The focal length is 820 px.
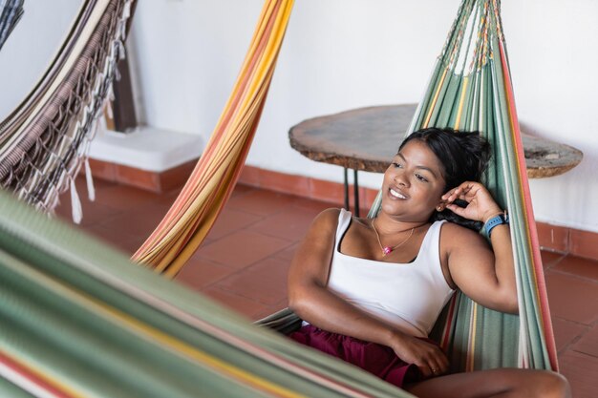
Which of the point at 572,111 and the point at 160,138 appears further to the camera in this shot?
the point at 160,138

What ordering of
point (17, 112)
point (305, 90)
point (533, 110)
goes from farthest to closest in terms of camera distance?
point (305, 90)
point (533, 110)
point (17, 112)

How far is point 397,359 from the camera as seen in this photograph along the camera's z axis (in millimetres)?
1514

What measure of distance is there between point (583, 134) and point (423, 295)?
4.28 feet

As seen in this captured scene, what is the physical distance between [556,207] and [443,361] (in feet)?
4.57

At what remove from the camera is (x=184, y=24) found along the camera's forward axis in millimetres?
3508

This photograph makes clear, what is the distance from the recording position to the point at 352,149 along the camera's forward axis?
236cm

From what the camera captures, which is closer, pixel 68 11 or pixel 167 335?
pixel 167 335

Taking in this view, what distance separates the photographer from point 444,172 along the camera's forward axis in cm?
165

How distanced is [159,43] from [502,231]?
239cm

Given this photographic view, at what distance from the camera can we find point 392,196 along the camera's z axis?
165 centimetres

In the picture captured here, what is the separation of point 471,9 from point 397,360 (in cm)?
76

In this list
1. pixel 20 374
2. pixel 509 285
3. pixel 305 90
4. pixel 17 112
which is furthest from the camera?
pixel 305 90

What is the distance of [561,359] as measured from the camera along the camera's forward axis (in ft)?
6.93

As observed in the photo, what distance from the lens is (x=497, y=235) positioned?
62.2 inches

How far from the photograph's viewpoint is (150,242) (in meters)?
1.75

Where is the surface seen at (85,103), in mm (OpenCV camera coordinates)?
(-622, -278, 2393)

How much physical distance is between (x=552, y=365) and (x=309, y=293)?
460mm

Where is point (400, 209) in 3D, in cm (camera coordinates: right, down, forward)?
(20, 2, 164)

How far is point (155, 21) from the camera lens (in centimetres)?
358

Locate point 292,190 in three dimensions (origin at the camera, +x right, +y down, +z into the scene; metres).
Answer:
(-0.03, -0.04, 3.40)

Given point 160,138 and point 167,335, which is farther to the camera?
point 160,138

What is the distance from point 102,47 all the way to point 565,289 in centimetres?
156
